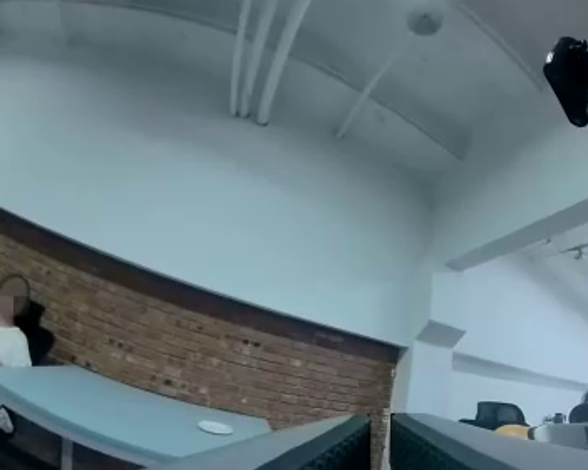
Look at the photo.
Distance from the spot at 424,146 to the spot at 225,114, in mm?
About 1645 mm.
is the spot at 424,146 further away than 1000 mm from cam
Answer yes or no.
Yes.
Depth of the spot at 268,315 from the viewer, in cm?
About 160.9 cm.
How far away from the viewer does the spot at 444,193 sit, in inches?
About 81.4 in.
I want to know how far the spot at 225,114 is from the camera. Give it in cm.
About 200.8 cm.
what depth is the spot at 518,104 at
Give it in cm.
About 148.2 cm.
